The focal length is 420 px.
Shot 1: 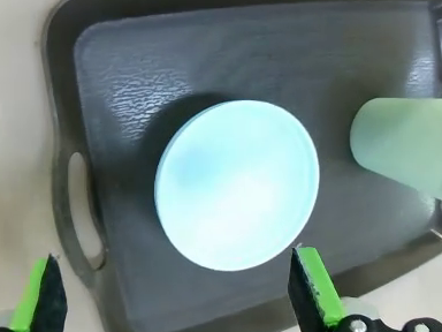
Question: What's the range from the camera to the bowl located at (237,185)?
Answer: 265 mm.

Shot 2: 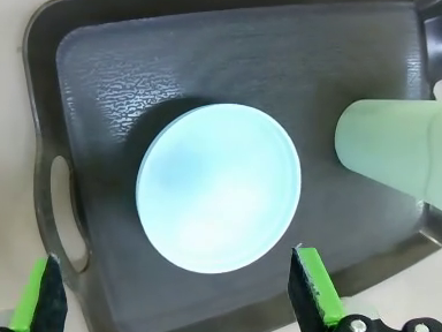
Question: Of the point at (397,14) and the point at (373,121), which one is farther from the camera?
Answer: The point at (397,14).

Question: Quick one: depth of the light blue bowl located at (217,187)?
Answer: 266 mm.

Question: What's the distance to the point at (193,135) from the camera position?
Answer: 252 mm.

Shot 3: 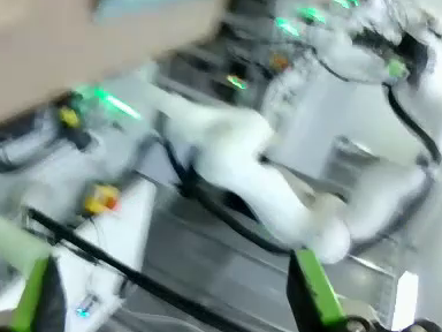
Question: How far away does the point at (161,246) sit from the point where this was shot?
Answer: 3749 mm.

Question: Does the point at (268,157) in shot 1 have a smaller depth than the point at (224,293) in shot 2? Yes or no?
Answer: Yes.

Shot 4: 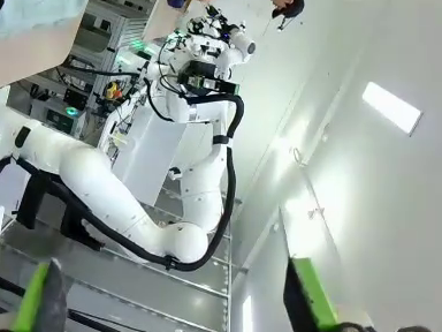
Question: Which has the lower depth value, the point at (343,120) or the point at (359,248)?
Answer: The point at (359,248).

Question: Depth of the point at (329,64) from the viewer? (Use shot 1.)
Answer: 338 mm.

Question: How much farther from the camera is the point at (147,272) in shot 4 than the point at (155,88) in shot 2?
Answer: 3869 mm.

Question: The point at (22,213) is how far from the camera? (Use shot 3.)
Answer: 816 mm.

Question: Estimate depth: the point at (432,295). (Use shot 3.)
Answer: 2816 mm.

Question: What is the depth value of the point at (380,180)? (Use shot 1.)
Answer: 385 mm.

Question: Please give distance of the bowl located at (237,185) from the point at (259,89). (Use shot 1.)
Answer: 90 mm.

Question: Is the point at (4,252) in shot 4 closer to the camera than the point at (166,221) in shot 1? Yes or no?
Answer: No.

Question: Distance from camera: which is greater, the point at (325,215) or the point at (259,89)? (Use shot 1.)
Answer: The point at (325,215).

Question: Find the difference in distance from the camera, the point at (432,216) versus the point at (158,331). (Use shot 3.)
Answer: 470 mm.

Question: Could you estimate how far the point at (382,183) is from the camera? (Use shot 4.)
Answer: 2554 mm.

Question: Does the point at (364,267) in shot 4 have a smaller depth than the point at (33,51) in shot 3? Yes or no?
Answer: No.

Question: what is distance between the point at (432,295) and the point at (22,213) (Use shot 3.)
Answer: 2987 mm.

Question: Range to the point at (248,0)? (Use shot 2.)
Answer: 298 mm.

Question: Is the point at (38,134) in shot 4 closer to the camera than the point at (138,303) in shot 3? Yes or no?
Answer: Yes.

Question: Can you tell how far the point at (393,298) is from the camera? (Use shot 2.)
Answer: 452 mm.

